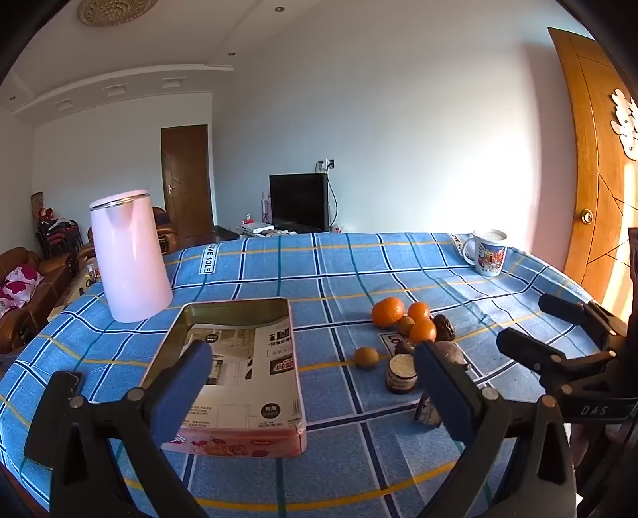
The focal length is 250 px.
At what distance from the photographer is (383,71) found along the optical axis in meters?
1.14

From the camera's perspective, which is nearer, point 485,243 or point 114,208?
point 114,208

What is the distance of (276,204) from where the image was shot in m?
2.21

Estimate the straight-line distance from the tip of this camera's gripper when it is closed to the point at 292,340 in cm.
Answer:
12.1

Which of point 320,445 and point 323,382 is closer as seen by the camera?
point 320,445

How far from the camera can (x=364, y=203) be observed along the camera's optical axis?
1645 millimetres

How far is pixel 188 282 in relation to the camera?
0.46m

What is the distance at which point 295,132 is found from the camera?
1980mm

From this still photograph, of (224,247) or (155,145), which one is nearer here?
(224,247)

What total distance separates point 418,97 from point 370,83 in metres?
0.39

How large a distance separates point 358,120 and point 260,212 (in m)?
1.73

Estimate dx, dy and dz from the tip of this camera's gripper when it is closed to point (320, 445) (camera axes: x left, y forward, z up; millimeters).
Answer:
(-7, 40, -113)

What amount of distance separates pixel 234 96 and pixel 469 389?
12.848 ft

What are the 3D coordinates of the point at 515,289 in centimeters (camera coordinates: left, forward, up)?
(-44.7, 39.5, -3.8)

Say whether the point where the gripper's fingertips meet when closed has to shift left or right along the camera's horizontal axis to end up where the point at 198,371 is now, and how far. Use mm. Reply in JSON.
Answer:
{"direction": "left", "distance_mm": 48}

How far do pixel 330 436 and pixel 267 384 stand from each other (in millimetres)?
90

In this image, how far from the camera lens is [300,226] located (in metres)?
2.02

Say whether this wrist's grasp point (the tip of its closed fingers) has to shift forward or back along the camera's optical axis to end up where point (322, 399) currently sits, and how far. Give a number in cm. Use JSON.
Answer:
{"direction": "forward", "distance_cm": 8.8}

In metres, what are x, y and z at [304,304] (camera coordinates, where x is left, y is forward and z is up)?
(0.012, 0.393, -0.052)

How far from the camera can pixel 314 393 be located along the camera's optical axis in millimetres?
227

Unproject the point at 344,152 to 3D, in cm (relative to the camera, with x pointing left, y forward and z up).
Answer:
(-23.8, 163.9, 88.7)

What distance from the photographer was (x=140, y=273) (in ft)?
1.10

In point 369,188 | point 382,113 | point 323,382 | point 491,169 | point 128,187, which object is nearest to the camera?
point 323,382

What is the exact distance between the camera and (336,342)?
0.30 meters

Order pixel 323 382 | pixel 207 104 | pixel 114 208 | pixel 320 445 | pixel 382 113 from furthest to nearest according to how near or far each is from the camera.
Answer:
pixel 207 104, pixel 382 113, pixel 114 208, pixel 323 382, pixel 320 445

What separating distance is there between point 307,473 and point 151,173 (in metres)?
4.50

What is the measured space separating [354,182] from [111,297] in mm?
1642
